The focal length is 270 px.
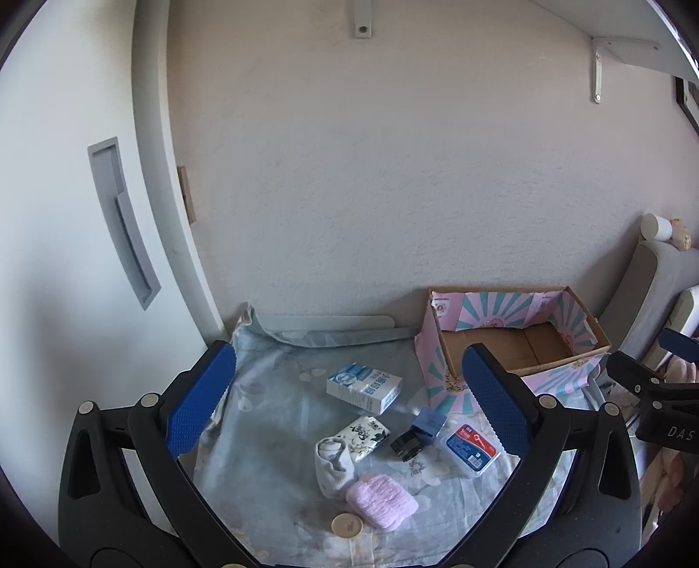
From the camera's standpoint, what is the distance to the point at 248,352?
453 millimetres

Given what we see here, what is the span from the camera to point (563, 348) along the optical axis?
443 millimetres

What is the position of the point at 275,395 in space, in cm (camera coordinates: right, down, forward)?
(-11.5, 17.3, 37.9)

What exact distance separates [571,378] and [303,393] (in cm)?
46.1

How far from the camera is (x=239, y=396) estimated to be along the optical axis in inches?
14.48

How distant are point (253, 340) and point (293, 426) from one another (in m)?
0.188

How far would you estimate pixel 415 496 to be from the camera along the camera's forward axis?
24.9 centimetres

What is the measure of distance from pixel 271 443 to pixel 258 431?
0.026m

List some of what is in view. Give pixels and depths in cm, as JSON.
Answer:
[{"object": "worktop", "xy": [271, 420], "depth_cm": 34.4}]

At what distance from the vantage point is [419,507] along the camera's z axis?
9.16 inches

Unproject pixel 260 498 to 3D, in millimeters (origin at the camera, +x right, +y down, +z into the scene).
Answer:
(-112, 270, 243)

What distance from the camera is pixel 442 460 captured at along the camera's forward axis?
0.283 metres

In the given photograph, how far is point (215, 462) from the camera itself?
275mm

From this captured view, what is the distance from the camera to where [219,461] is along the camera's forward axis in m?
0.278

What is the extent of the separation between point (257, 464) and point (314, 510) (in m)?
0.100
